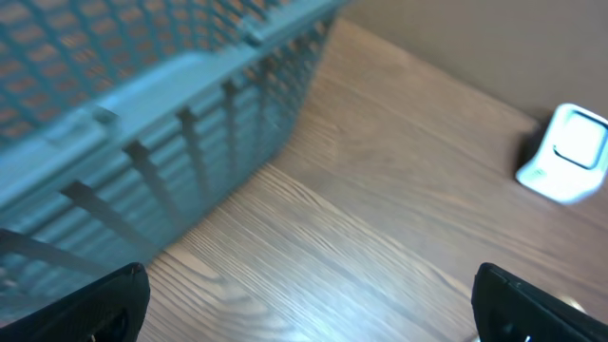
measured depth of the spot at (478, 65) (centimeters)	57.6
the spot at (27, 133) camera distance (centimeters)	37.5
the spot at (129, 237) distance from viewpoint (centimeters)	24.9
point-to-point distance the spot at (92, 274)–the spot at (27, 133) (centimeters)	25.2
